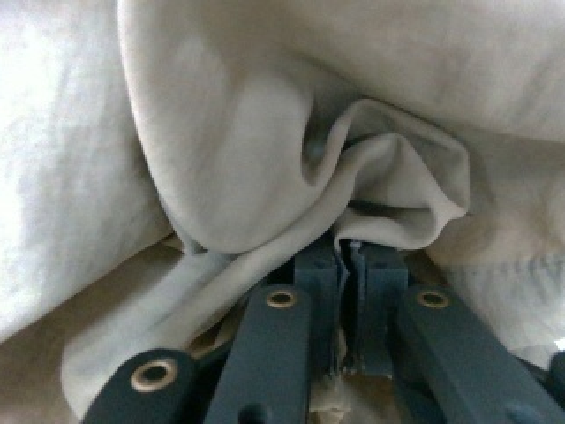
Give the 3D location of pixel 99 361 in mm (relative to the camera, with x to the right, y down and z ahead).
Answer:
(-41, 34, 88)

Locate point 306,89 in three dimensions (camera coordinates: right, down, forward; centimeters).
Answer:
(0.5, -2.7, 8.3)

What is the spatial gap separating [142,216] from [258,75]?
0.133ft

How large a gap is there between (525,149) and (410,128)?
0.090ft

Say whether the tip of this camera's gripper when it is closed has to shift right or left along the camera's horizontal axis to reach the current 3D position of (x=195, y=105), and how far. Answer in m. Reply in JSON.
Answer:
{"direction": "left", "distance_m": 0.032}

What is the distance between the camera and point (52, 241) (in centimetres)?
7.9

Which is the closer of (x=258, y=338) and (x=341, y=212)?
(x=258, y=338)

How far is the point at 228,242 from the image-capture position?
0.084 metres

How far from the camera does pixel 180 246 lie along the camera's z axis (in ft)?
0.308

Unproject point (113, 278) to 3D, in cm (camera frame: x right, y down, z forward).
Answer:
(-4.0, 1.6, 9.2)

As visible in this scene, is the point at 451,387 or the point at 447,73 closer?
the point at 451,387

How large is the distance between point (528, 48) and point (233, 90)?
0.062 metres

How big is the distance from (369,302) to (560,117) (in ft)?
0.224

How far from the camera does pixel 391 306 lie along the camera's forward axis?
0.076m

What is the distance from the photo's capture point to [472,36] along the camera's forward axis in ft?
0.277

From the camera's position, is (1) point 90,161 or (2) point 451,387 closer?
(2) point 451,387

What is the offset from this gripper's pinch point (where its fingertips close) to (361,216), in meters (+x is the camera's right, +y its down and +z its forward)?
(0.003, -0.006, -0.025)

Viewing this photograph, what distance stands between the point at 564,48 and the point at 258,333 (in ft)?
0.257

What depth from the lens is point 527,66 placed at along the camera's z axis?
0.086 m

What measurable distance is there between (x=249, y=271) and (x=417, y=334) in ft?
0.124

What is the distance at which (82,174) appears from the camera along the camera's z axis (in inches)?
3.14

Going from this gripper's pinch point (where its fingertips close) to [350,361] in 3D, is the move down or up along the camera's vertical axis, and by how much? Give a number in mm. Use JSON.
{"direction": "down", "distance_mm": 25}

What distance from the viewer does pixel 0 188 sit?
0.077m

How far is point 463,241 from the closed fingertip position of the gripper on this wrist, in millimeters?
36

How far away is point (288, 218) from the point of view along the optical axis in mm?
85
